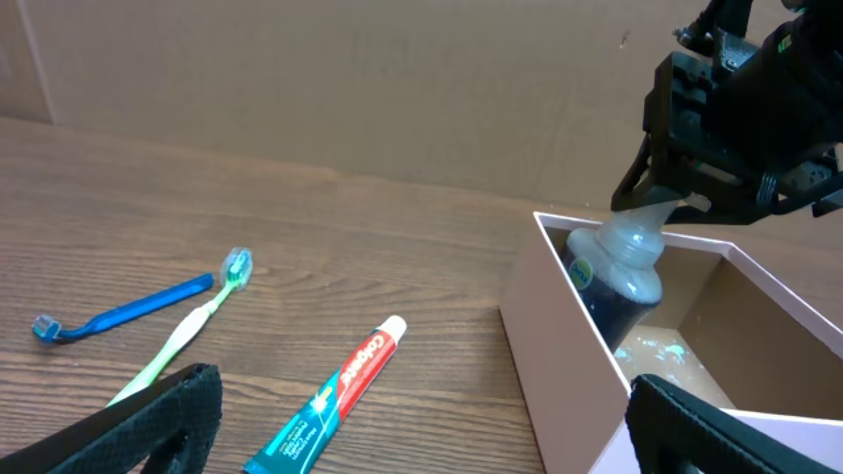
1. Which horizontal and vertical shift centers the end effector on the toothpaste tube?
7.3 cm to the left, then 14.0 cm down
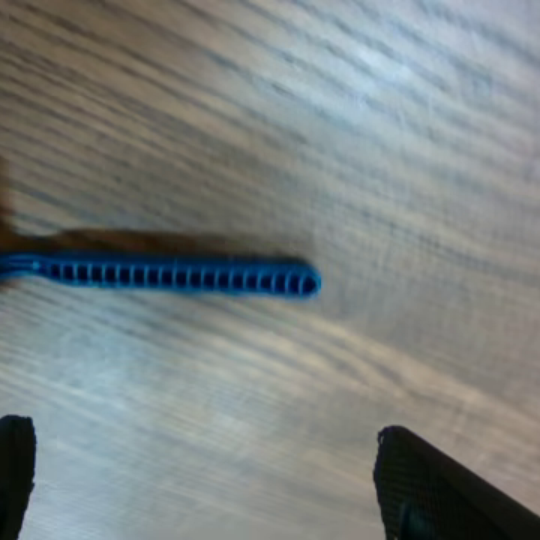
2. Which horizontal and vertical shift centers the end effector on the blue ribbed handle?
0.6 cm to the left, then 0.1 cm up
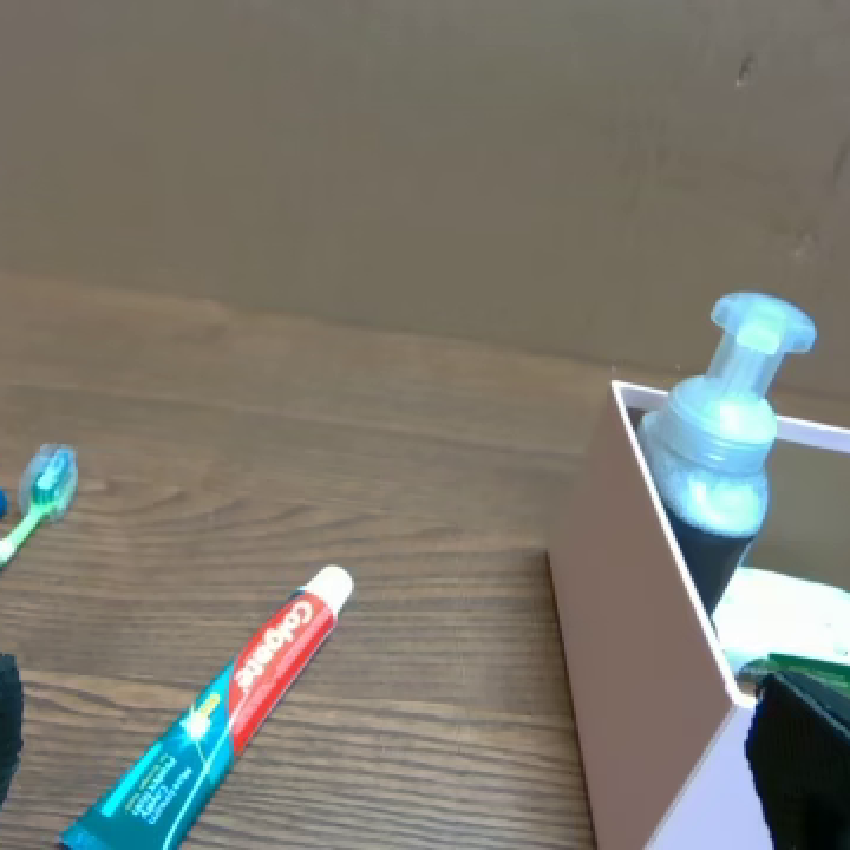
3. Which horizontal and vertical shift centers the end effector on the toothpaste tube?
7.3 cm to the left, then 14.0 cm down
